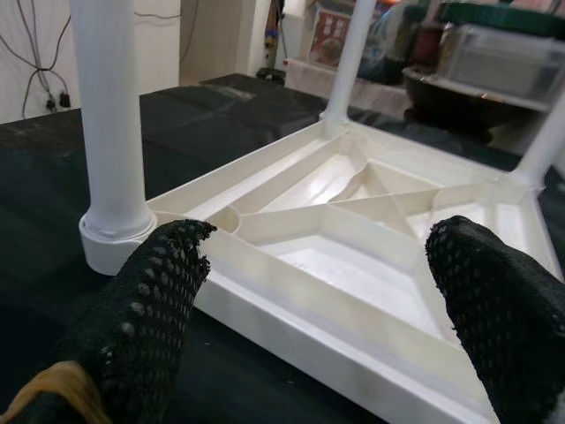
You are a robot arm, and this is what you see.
> Now find how far the point at (293, 105) is from the point at (384, 349).
1: 70.4 cm
2: 40.1 cm
3: 22.8 cm
1: 70.4 cm
> Now find how far the point at (124, 158) is from the point at (69, 276).
1: 7.0 cm
2: 10.9 cm
3: 17.0 cm
4: 26.5 cm
2: 10.9 cm
> Now find how far the point at (222, 408) is from the point at (185, 234).
1: 15.8 cm
2: 87.4 cm
3: 28.0 cm
4: 49.4 cm
1: 15.8 cm
> How far is the point at (185, 234) from me, looking through this camera?
1: 36.9 cm
2: 74.7 cm
3: 9.0 cm
4: 18.2 cm
3: 9.0 cm
